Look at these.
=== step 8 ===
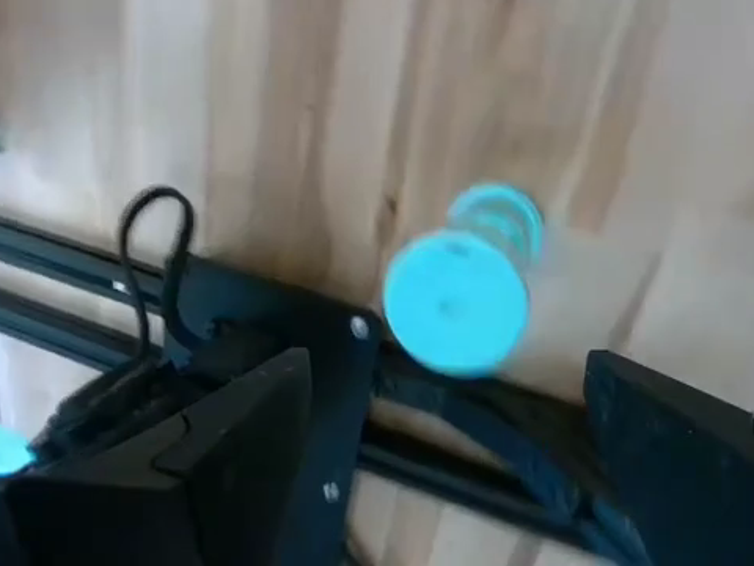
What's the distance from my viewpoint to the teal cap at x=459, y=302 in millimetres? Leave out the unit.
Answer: 150
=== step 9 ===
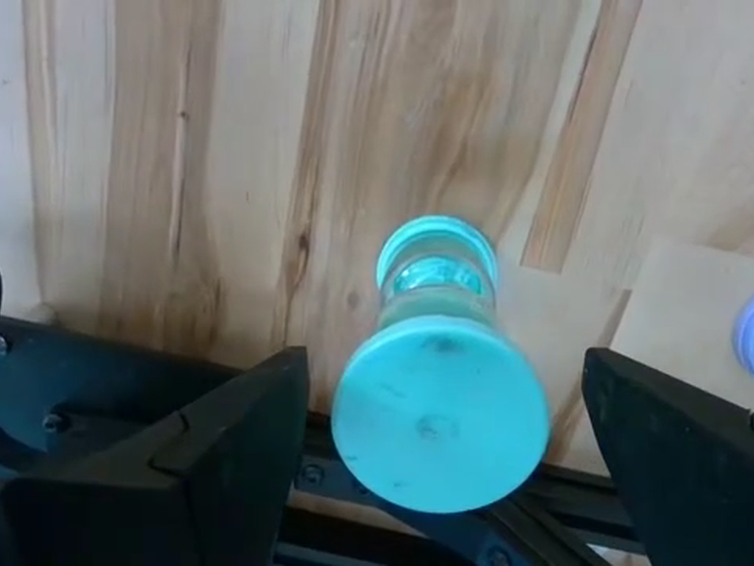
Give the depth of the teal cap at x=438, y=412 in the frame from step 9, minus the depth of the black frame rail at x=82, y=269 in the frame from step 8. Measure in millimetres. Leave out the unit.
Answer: -206
